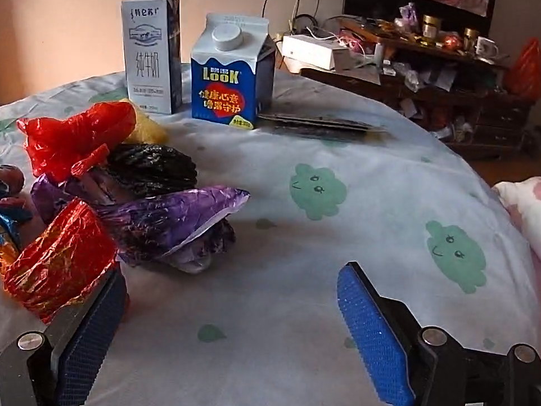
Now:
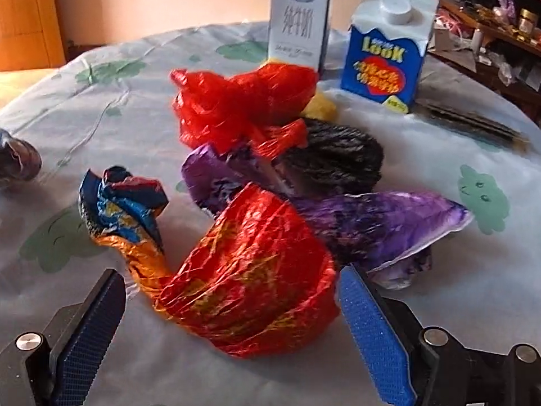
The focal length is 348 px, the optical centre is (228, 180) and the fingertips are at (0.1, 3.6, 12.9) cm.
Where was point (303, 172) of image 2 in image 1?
[127, 187]
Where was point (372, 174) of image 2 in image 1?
[187, 182]
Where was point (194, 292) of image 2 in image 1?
[21, 275]
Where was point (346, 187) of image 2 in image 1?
[156, 195]
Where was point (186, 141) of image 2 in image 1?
[36, 174]
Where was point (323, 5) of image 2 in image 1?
[165, 46]
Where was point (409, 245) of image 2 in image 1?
[194, 231]
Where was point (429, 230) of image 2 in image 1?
[211, 216]
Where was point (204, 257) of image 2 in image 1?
[33, 250]
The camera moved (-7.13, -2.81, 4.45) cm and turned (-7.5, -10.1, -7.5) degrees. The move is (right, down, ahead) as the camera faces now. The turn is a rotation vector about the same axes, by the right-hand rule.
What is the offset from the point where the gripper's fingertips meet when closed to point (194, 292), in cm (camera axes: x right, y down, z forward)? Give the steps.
Match in image 1: (21, 275)
Lens distortion: too large to triangulate
Estimated depth ≈ 13.3 cm
Right of the camera = (x − centre x) × depth / focal length = (194 − 228) × 13.3 / 348 = -1.3 cm
Down from the camera = (y − centre y) × depth / focal length = (292 − 180) × 13.3 / 348 = 4.3 cm
Offset = (right, down, depth) − fingertips = (-1.3, 4.3, 13.3) − (0.1, 3.6, 12.9) = (-1.4, 0.7, 0.4) cm
Between the fingers? yes
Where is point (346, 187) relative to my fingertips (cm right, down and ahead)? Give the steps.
Match in image 1: (156, 195)
Lens distortion: small
Corrected for the turn = (156, 195) rotated by (7.5, 10.1, 7.5) degrees = (220, 144)
Disparity in x = 220 − 346 = -126 px
Pixels from centre = 220 − 228 = -8 px
Depth = (focal length × move right − pixels from centre × move ahead) / disparity = (348 × (-7.13) − (-8) × 4.45) / (-126) = (-2481.24 − (-35.6)) / (-126) = -2445.64 / (-126) = 19.4 cm
Right of the camera ≈ 6.9 cm
Down from the camera ≈ 0.4 cm
Offset = (right, down, depth) − fingertips = (6.9, 0.4, 19.4) − (0.1, 3.6, 12.9) = (6.8, -3.2, 6.5) cm
Between the fingers? no
